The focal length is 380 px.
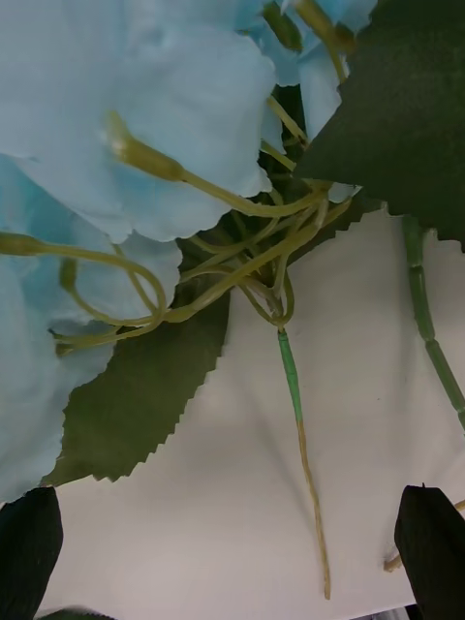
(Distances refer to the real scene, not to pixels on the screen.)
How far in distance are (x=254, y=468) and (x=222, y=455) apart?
18 mm

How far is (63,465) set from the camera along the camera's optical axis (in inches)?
4.39

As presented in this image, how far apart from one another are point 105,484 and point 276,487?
0.273 ft

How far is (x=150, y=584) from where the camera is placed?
0.211 meters

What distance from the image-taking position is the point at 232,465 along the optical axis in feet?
0.592

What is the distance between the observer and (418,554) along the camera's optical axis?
0.290 feet

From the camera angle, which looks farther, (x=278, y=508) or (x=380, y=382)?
(x=278, y=508)

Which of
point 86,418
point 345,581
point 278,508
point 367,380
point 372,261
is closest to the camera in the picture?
point 86,418

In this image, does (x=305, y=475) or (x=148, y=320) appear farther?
(x=305, y=475)

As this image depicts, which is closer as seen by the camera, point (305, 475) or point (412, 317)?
point (412, 317)

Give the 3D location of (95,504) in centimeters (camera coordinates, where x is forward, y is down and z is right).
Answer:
(18.4, 9.5, -6.6)

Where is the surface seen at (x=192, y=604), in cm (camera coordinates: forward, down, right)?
(22.0, 17.2, -2.2)

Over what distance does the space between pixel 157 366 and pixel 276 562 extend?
5.98 inches

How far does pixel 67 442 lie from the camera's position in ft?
0.366

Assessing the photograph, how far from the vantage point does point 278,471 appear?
184 millimetres

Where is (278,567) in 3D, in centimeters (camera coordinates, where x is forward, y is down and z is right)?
(21.3, 14.6, 2.7)

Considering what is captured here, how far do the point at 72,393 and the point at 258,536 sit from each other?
145 millimetres

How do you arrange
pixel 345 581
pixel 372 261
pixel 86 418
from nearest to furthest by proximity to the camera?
pixel 86 418 < pixel 372 261 < pixel 345 581

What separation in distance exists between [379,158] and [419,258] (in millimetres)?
97

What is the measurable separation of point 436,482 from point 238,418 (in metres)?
0.115

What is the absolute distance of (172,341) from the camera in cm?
13.8

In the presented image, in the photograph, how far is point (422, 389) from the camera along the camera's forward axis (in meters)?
0.171

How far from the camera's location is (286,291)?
0.143 metres
